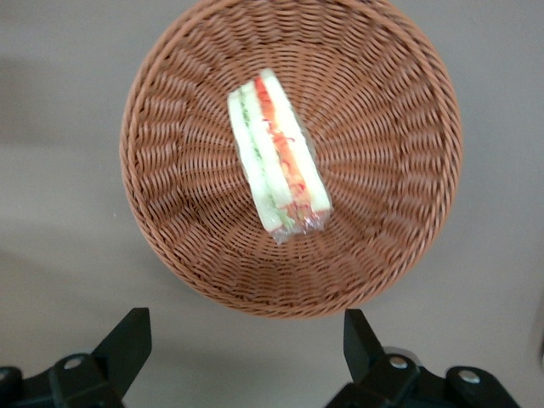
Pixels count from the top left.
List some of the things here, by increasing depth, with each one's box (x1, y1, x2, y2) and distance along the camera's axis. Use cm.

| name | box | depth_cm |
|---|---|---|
| wrapped sandwich | [228, 70, 332, 243] | 21.7 |
| brown wicker basket | [121, 0, 462, 318] | 30.5 |

